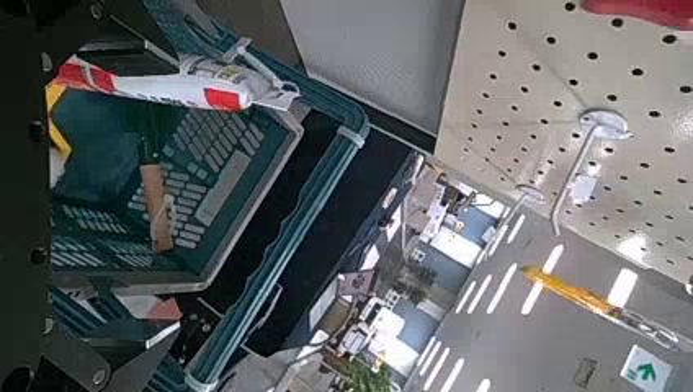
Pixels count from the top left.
<question>Could you estimate how far the spot at pixel (517, 187) is from the camera? [millimeters]</question>
<answer>452 mm</answer>
<question>Could you estimate how far the spot at pixel (190, 374) is from the camera? [millimeters]</question>
<answer>194 mm</answer>
<question>Could you estimate how far the spot at pixel (466, 172) is from the camera? [millimeters]</question>
<answer>507 mm</answer>
<question>Could you estimate how far the spot at pixel (415, 41) is from the camera? [millimeters]</question>
<answer>377 mm</answer>
